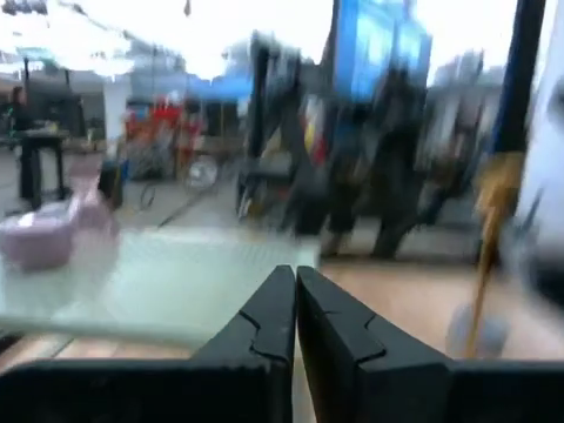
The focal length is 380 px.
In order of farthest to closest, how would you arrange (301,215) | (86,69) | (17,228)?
(86,69)
(301,215)
(17,228)

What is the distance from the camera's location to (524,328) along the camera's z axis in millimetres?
514

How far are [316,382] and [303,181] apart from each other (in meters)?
0.631

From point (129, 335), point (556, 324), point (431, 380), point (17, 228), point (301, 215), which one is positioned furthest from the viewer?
point (301, 215)

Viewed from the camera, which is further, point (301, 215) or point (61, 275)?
point (301, 215)

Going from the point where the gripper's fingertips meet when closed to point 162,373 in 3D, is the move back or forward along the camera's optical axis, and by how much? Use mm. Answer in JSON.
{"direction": "back", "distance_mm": 76}

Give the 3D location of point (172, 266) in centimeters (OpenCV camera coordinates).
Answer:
(-9.1, 4.5, 31.1)

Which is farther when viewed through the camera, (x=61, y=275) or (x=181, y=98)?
(x=181, y=98)

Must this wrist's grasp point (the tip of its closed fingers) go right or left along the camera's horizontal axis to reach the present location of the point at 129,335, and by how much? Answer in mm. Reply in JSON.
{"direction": "left", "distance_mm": 96}

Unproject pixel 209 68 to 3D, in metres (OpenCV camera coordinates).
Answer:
(-0.696, -1.366, 3.621)

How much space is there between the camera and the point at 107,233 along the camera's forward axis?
0.369 metres

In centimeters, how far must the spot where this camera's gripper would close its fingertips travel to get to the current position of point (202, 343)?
13.3

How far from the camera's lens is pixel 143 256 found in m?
0.324

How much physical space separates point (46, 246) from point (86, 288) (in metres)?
0.075

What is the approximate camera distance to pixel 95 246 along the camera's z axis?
1.102 feet

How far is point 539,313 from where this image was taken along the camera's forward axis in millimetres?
560

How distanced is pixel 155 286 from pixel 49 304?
0.069 metres

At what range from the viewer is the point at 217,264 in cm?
32.2

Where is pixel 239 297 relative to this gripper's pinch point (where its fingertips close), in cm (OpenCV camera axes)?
(-3.5, 4.2, 16.2)

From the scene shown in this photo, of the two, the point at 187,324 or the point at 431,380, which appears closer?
the point at 431,380

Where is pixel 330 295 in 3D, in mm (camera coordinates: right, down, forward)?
(11, 19, 85)

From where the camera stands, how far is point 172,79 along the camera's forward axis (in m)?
3.637

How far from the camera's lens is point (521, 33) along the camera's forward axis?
761 mm

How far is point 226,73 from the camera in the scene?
3.647 m

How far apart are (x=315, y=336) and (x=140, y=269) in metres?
0.248

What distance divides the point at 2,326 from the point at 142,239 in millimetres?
152
